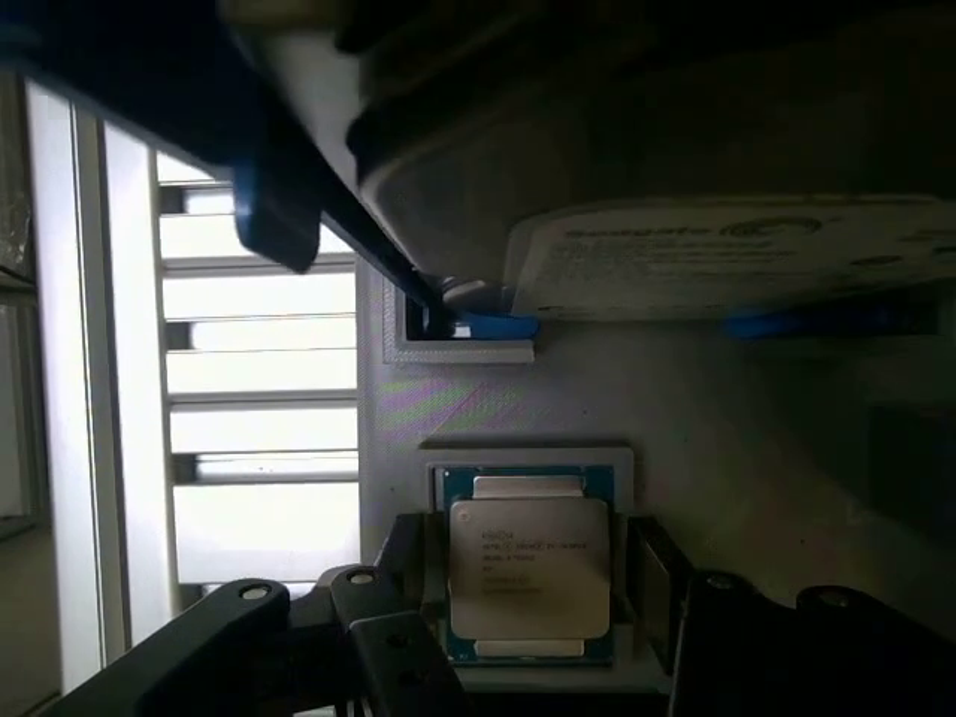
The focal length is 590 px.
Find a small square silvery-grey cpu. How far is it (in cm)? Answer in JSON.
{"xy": [529, 559], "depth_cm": 15.1}
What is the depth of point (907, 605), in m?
0.164
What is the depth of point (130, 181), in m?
0.173
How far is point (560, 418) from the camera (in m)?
0.164
